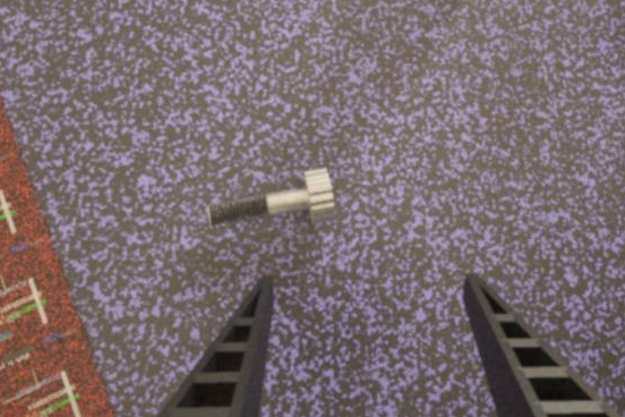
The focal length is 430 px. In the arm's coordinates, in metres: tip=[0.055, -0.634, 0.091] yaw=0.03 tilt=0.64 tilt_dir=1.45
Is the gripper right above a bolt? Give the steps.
Bolt: pixel (282, 202)
Spot straight below the gripper: (343, 268)
Gap right in the picture ~ -0.028 m
Gap up in the picture ~ 0.030 m
Picture right, in the arm's axes = (cos(yaw), sin(yaw)) = (cos(0.03), sin(0.03)) = (1.000, 0.030)
Picture up, in the arm's axes = (-sin(yaw), cos(yaw)) = (-0.030, 1.000)
Move = gap right * picture right + gap up * picture up = -0.028 * (1.000, 0.030) + 0.030 * (-0.030, 1.000) = (-0.029, 0.029) m
Target = tip + move = (0.055, -0.634) + (-0.029, 0.029) = (0.026, -0.605) m
Distance to move = sqrt((-0.029)**2 + 0.029**2) = 0.041 m
Lined up (within 0.02 m)? 0.041 >= 0.02, so no
